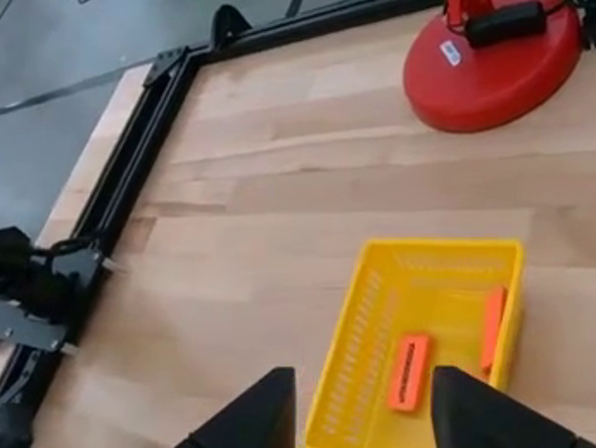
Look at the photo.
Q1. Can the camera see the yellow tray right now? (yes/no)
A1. yes

